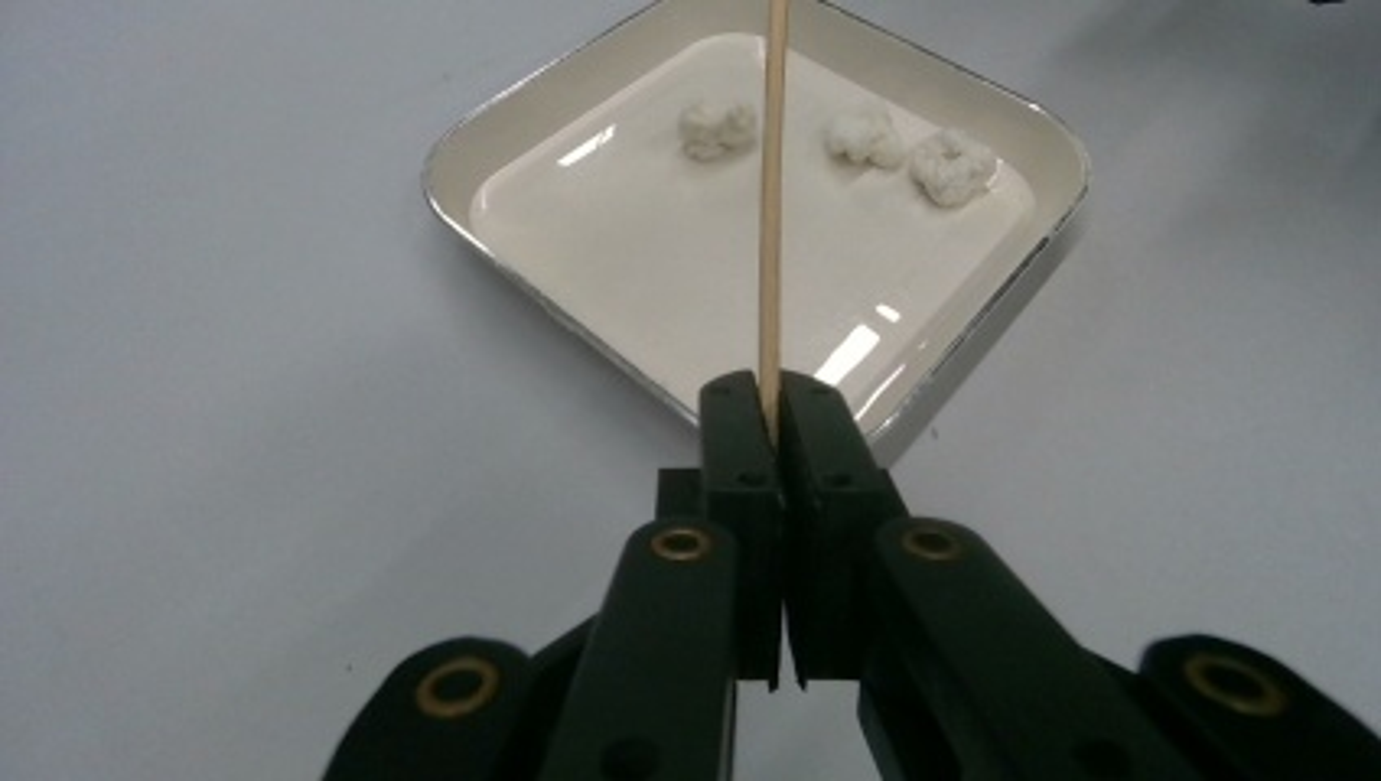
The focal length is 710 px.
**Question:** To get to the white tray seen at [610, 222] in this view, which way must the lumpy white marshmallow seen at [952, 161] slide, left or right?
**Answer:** left

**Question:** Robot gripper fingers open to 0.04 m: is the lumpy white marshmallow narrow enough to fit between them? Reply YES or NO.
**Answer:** YES

